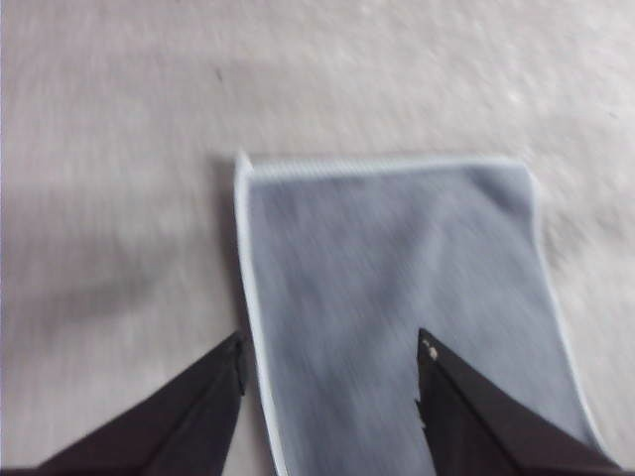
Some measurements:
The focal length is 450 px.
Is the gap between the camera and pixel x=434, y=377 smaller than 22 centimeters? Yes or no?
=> Yes.
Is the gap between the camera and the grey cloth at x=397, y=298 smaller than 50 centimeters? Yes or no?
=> Yes.
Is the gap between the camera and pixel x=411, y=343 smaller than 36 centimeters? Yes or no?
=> Yes.
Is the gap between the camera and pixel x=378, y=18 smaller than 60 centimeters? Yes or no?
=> Yes.
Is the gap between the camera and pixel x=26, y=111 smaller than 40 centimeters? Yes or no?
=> Yes.
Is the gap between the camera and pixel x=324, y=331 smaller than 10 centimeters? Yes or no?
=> No.
